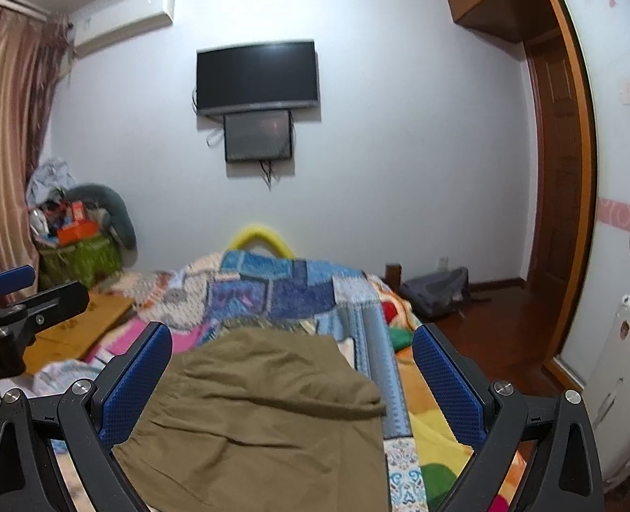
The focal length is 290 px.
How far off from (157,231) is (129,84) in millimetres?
1050

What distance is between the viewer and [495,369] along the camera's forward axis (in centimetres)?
116.8

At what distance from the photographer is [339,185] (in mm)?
1689

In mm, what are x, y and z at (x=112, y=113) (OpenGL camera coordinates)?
(-1346, 961, -1415)

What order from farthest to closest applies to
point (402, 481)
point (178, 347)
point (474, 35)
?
point (474, 35) > point (178, 347) > point (402, 481)

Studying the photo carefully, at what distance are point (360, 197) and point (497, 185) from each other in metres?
1.080

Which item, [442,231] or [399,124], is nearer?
[399,124]

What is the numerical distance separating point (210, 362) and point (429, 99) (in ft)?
6.141

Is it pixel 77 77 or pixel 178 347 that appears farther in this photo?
pixel 77 77

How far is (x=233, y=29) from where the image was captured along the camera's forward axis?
1343 millimetres

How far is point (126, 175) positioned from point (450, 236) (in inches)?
87.55

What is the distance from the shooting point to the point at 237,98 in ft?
4.689

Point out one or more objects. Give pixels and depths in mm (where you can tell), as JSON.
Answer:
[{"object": "white appliance", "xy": [625, 380]}, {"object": "TV", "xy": [257, 74], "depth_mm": 1398}, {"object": "pants", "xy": [262, 428], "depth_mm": 331}]

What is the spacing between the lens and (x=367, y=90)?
1.528 m

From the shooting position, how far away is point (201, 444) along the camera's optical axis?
268 mm

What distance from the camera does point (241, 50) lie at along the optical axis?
1345 mm

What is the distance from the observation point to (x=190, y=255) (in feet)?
5.691

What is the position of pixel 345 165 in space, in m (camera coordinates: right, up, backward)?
(0.187, 0.535, -1.656)
